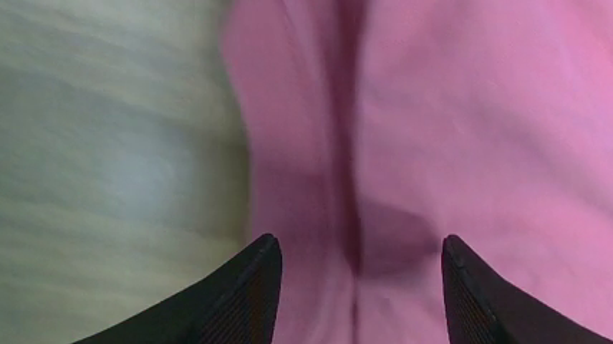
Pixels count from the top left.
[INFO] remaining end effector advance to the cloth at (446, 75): 3.6 cm
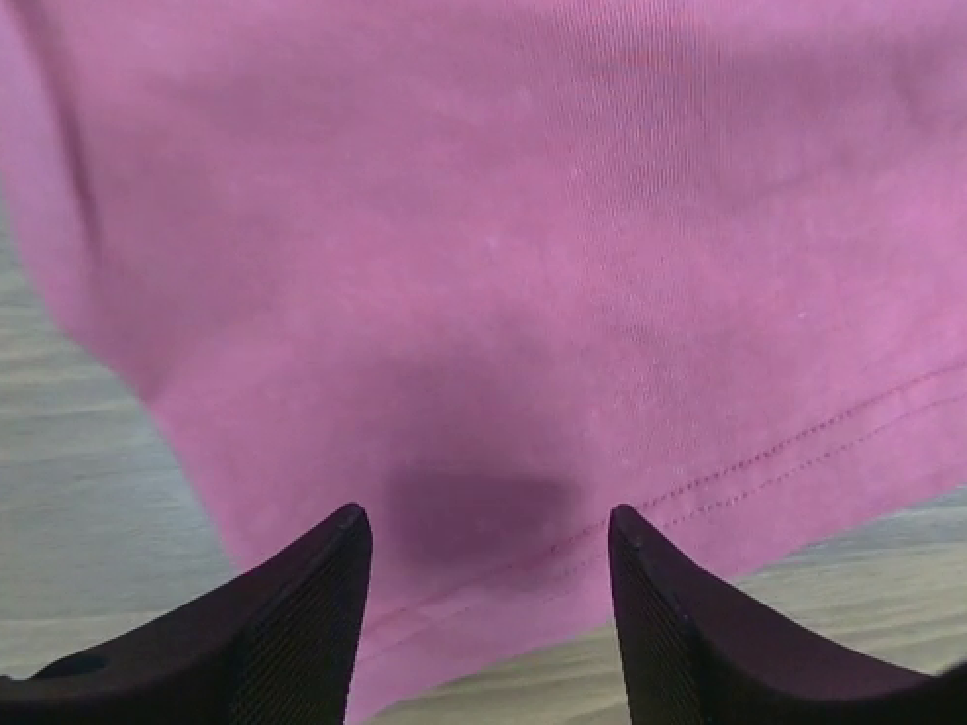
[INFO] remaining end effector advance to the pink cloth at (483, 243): 4.3 cm
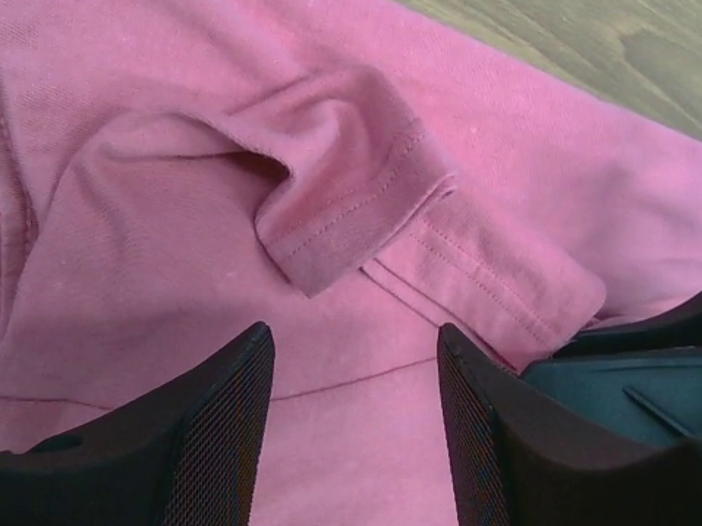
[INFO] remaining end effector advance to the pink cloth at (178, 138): 5.0 cm
